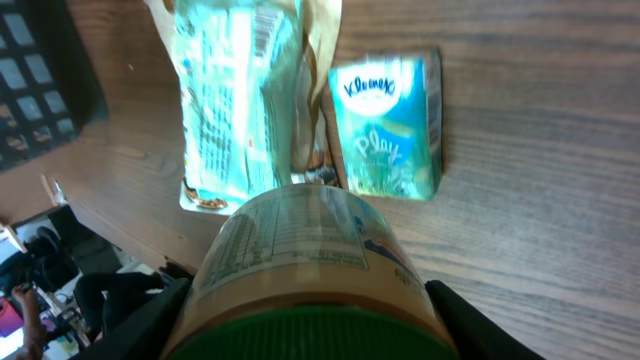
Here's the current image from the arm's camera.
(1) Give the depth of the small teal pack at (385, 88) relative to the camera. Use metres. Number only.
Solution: 0.156
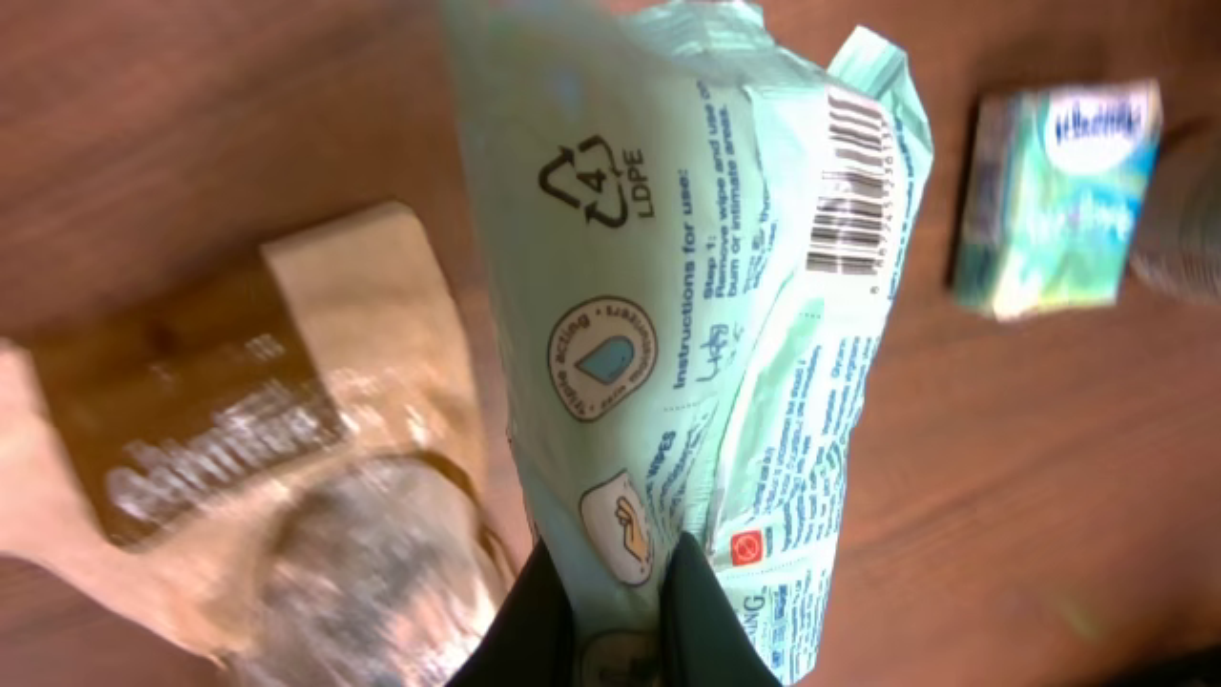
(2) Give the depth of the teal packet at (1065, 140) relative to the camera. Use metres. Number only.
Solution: 0.198
